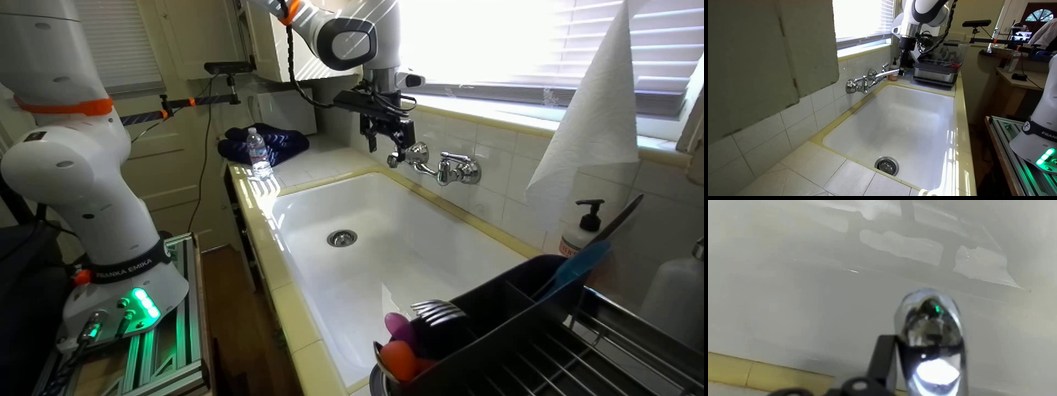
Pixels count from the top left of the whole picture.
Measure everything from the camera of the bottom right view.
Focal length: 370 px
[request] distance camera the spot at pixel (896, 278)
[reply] Approximately 0.536 metres.
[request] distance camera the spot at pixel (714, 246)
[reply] Approximately 0.507 metres.
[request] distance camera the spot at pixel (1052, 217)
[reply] Approximately 0.496 metres.
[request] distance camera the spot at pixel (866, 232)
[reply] Approximately 0.511 metres.
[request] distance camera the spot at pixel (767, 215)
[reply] Approximately 0.502 metres.
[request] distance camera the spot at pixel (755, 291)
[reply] Approximately 0.473 metres.
